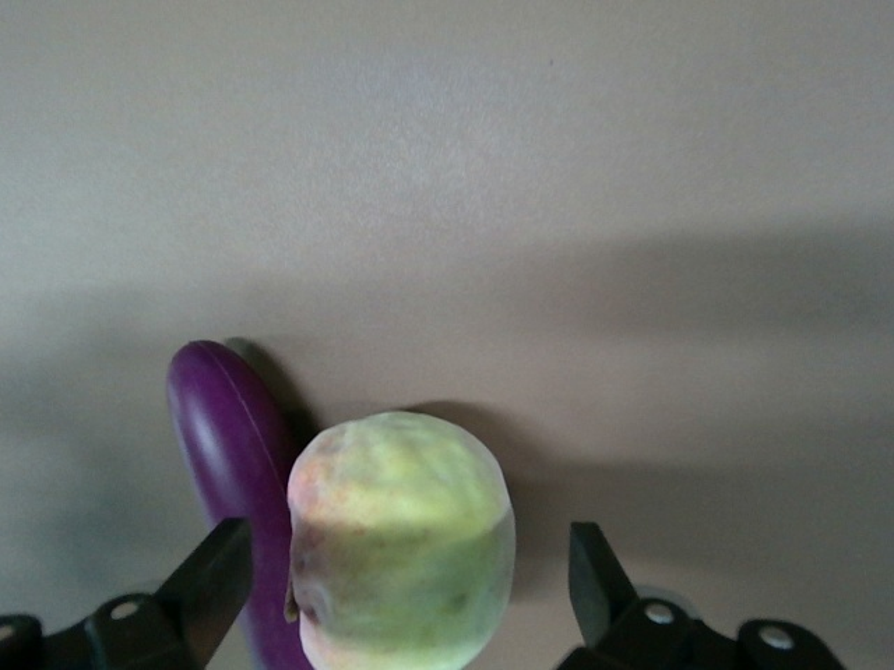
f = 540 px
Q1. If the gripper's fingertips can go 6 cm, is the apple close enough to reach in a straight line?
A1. Yes

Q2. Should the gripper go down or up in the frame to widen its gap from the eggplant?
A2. down

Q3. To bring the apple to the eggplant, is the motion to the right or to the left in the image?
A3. left

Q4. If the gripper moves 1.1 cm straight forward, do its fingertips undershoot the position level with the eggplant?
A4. Yes

